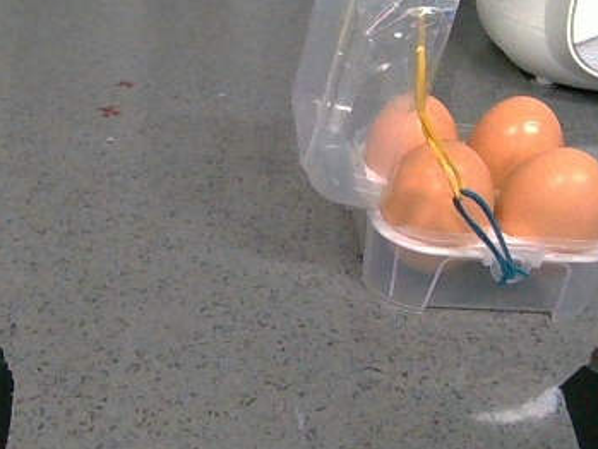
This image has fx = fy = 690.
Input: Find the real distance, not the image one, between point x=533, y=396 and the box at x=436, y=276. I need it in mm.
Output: 54 mm
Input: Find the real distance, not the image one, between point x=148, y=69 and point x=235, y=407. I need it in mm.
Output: 324 mm
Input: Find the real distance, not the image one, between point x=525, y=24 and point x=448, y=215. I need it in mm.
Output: 293 mm
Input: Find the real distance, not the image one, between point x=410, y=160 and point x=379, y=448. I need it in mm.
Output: 110 mm
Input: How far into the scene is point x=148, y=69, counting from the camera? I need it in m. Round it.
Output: 0.48 m
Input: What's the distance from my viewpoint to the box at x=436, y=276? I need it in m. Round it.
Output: 0.27 m
